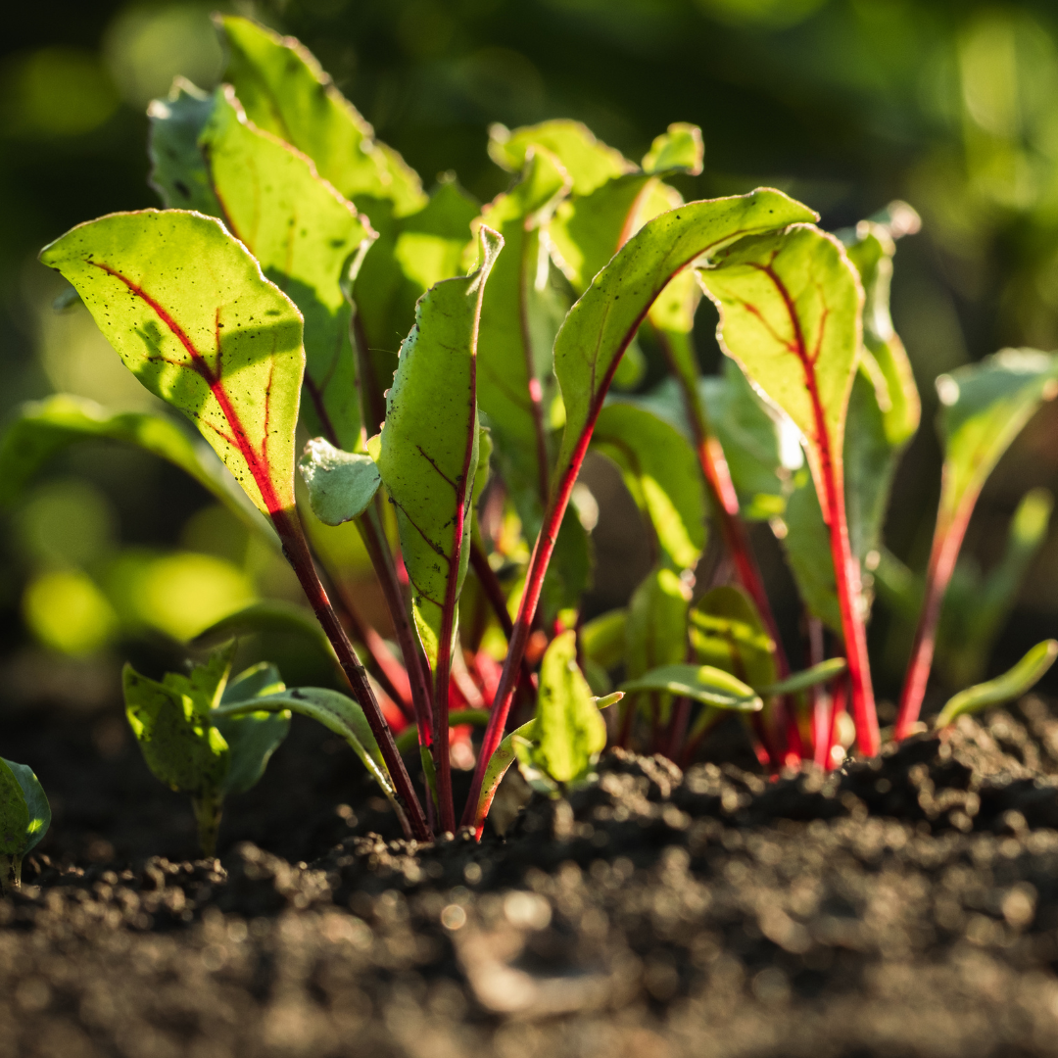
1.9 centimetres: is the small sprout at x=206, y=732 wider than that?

yes

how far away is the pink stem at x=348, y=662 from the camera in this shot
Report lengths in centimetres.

approx. 33.3 centimetres

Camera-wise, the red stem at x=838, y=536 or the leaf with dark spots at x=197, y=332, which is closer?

the leaf with dark spots

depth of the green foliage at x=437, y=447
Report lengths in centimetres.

approx. 32.0 centimetres

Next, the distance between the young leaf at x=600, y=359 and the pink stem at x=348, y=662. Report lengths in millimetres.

approx. 81 millimetres

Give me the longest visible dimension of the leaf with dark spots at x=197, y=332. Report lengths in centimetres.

approx. 6.7 centimetres

